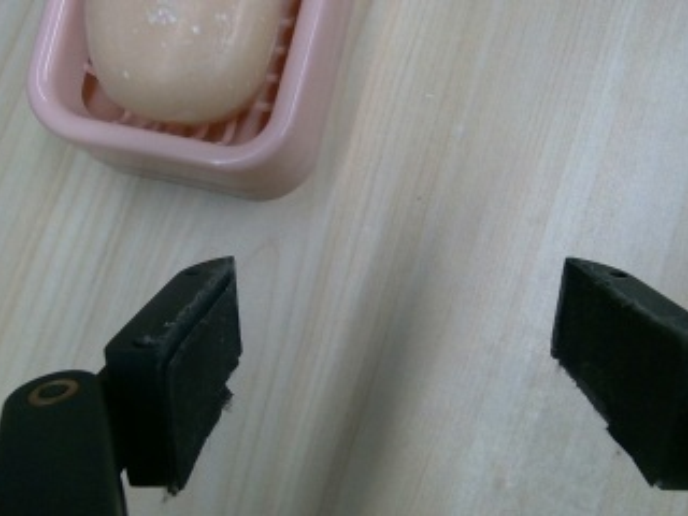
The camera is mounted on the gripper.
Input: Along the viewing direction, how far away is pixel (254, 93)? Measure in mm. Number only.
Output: 140
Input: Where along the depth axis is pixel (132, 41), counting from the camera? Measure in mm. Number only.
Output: 128
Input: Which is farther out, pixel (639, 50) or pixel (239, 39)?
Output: pixel (639, 50)
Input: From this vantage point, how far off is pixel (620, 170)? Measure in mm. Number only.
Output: 157
